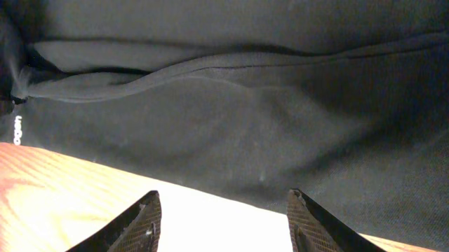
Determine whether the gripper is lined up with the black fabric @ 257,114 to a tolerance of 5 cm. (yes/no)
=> yes
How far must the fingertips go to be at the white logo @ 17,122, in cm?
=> 30.3
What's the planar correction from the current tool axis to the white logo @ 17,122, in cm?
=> left by 24.6, down by 3.8
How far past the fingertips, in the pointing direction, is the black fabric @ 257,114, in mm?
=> 85
